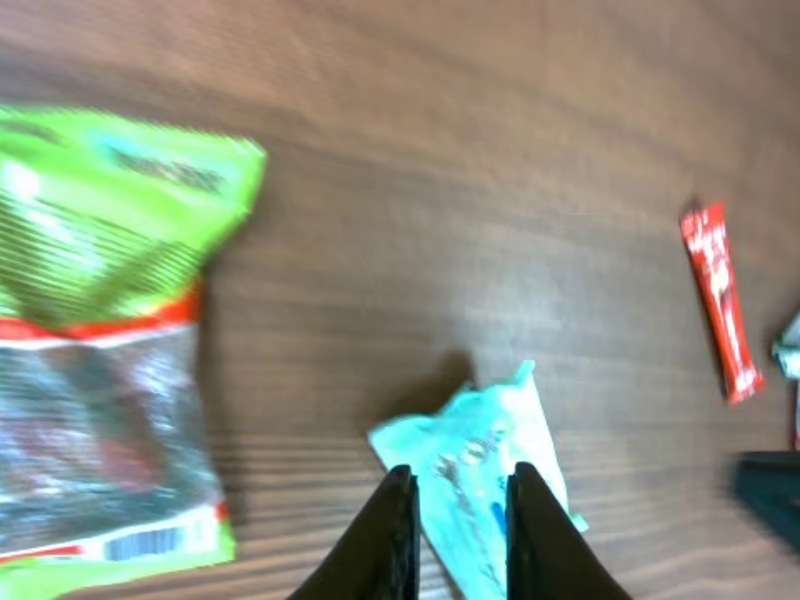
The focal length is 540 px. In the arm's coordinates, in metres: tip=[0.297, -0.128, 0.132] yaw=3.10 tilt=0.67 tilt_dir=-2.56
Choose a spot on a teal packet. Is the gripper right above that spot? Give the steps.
Teal packet: pixel (462, 447)
Where the gripper would land: (267, 356)
Offset right in the picture ≈ 0.077 m
Offset up in the picture ≈ -0.044 m
Picture right, in the arm's axes = (cos(yaw), sin(yaw)) = (cos(3.10), sin(3.10)) = (-0.999, 0.042)
Picture up, in the arm's axes = (-sin(yaw), cos(yaw)) = (-0.042, -0.999)
Move = offset right × picture right + offset up × picture up = 0.077 × (-0.999, 0.042) + (-0.044) × (-0.042, -0.999) = (-0.075, 0.047) m
Goal = tip + move = (0.297, -0.128) + (-0.075, 0.047) = (0.222, -0.081) m
Length of the move = √((-0.075)² + 0.047²) = 0.089 m
Lined up (within 0.02 m)? 0.089 ≥ 0.02, so no
